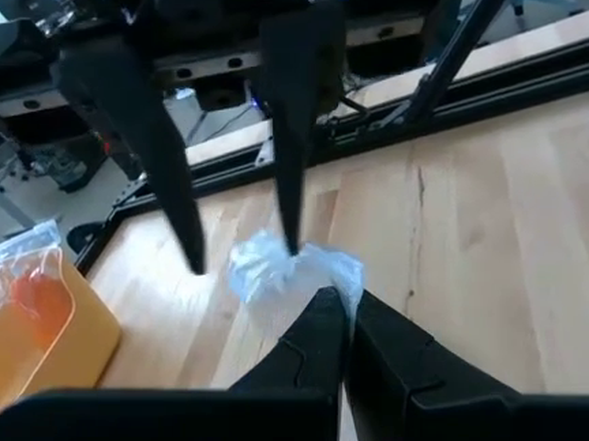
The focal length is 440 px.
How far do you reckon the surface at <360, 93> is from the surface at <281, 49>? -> 0.531 meters
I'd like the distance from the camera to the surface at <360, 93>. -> 0.656 meters
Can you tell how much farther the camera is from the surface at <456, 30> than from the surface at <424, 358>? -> 0.372 meters
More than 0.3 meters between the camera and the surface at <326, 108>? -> nope
